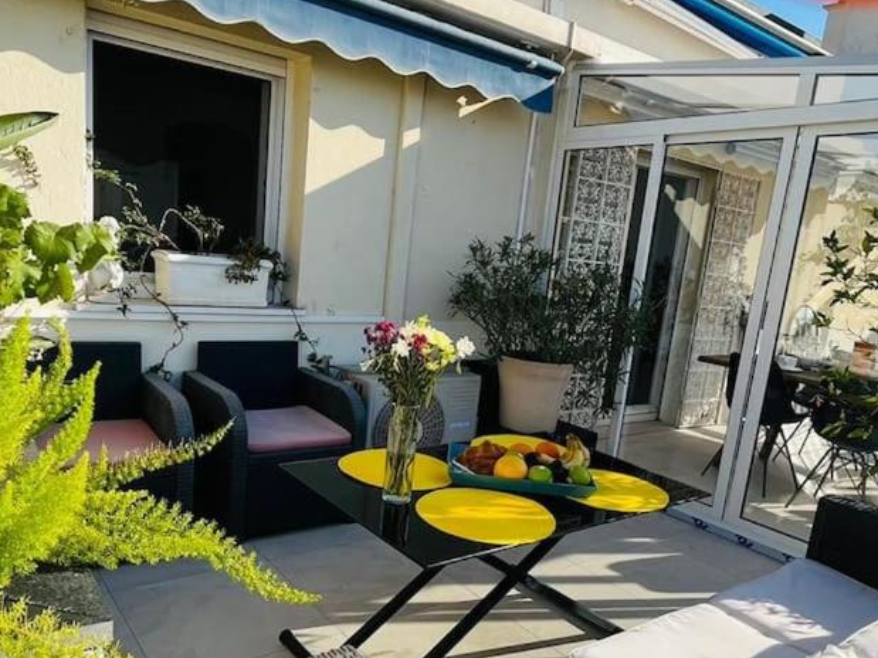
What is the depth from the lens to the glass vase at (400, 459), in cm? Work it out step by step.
Edge pixels: (407, 405), (398, 502)
Physical span across the view ≈ 35.3 cm
Span in pixels = √((407 - 398)² + (502 - 405)²) = 97 px
Focal length ≈ 700 px
Depth = focal length · physical span / span in pixels = 700 · 35.3 / 97 = 254.7 cm
